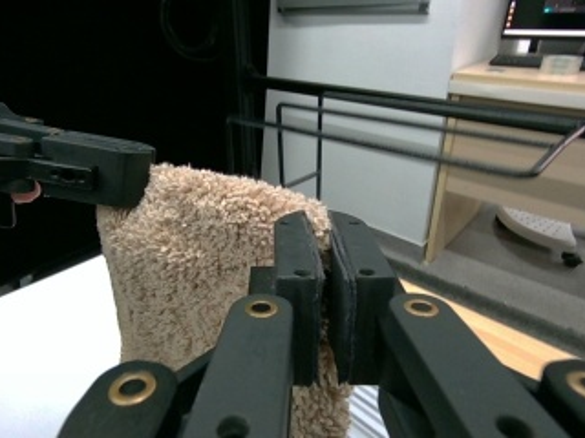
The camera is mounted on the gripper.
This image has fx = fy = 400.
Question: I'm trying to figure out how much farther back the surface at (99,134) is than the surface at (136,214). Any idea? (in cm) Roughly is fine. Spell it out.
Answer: One hundred twenty centimetres

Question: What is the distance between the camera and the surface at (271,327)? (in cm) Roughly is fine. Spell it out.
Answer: Seven centimetres

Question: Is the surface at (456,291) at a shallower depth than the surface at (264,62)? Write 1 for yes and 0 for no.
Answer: 1

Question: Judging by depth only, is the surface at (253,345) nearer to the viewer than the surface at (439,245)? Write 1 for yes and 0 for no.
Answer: 1

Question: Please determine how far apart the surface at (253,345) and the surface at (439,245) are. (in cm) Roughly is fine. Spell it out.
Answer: One hundred seventy-three centimetres

